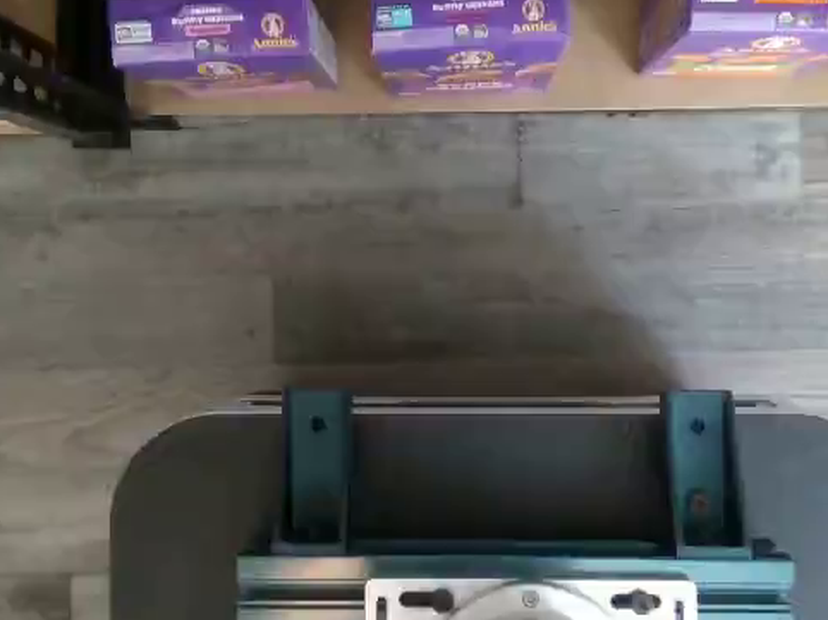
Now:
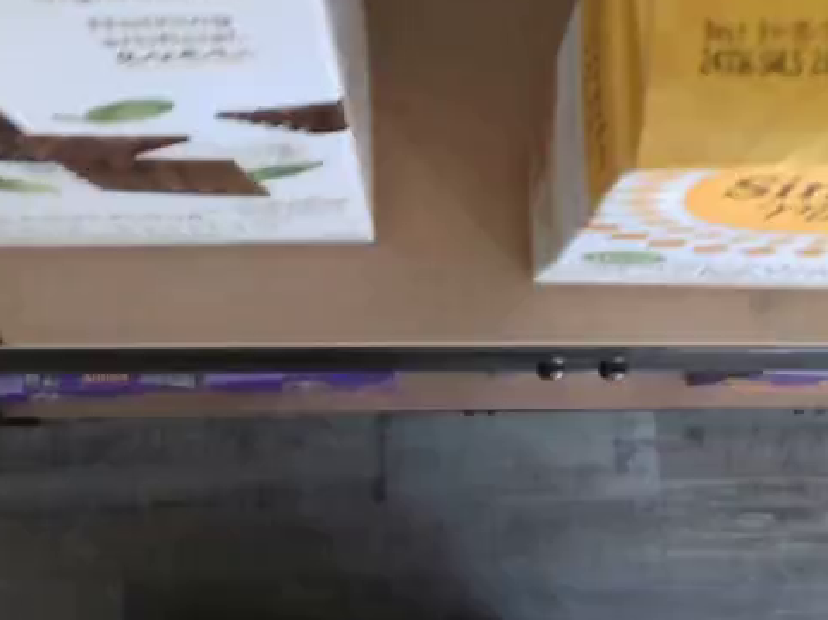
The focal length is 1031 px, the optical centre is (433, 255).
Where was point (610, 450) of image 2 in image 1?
[751, 155]
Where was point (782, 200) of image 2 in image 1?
out of view
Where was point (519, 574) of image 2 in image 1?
[656, 274]
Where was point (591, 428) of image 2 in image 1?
[733, 132]
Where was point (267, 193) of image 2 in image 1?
out of view
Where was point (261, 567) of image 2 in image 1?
[403, 266]
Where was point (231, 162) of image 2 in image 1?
out of view
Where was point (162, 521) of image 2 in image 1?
[304, 222]
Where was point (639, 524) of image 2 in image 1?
[779, 227]
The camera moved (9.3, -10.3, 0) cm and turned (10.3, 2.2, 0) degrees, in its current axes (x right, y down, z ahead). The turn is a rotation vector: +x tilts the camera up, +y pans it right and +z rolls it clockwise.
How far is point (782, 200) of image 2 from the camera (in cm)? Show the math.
Same point in image 1: out of view, so can't triangulate
Depth ≈ 18.4 cm
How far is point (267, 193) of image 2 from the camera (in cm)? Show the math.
Same point in image 1: out of view, so can't triangulate
Depth ≈ 22.8 cm
